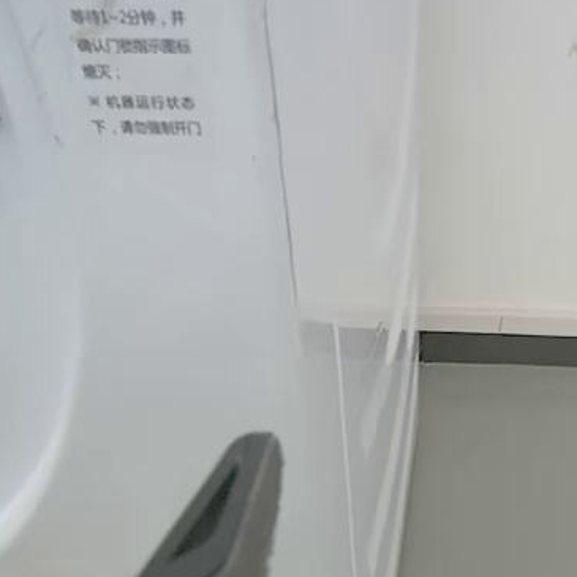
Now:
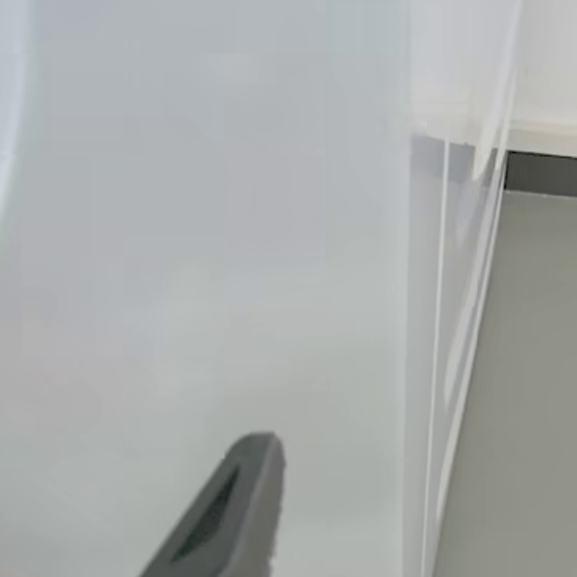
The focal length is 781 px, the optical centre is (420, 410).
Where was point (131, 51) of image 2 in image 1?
[144, 387]
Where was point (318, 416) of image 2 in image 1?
out of view
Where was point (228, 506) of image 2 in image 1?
on the gripper
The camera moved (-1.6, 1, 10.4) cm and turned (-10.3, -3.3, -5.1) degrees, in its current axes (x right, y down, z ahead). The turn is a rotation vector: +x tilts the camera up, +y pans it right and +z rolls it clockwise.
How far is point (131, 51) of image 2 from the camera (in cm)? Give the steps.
In image 1: (144, 387)
Lens distortion: small
With the camera's turn undone = (144, 387) rotated by (10.3, 3.3, 5.1) degrees = (197, 223)
Parallax in y = 223 - 51 = 172 px
Pixels from centre = 223 - 410 = -187 px
Depth = (focal length × move down - pixels from centre × move ahead) / parallax = (781 × 1 - (-187) × 10.4) / 172 = (781 - (-1944.8)) / 172 = 2725.8 / 172 = 15.8 cm
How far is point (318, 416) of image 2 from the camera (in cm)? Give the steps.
In image 1: out of view, so can't triangulate
Depth by eye ≈ 23.2 cm
